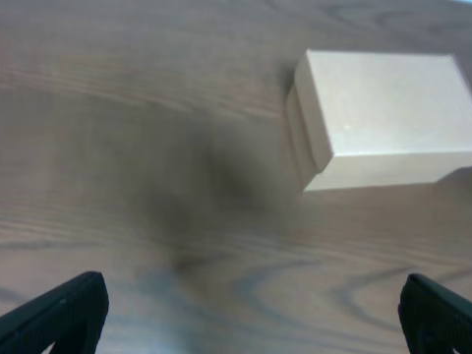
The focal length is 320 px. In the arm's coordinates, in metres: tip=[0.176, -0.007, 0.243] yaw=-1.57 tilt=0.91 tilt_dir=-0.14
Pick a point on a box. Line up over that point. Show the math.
Box: pixel (389, 128)
Going straight down, the gripper lands at: (206, 316)
Offset right in the picture ≈ 0.168 m
Offset up in the picture ≈ 0.174 m
Picture right, in the arm's axes = (cos(yaw), sin(yaw)) = (cos(-1.57), sin(-1.57)) = (0.001, -1.000)
Picture up, in the arm's axes = (-sin(yaw), cos(yaw)) = (1.000, 0.001)
Move = offset right × picture right + offset up × picture up = 0.168 × (0.001, -1.000) + 0.174 × (1.000, 0.001) = (0.174, -0.168) m
Target = tip + move = (0.176, -0.007) + (0.174, -0.168) = (0.350, -0.175) m
Length of the move = √(0.174² + (-0.168)²) = 0.242 m
Already lined up (within 0.02 m)? 0.242 ≥ 0.02, so no
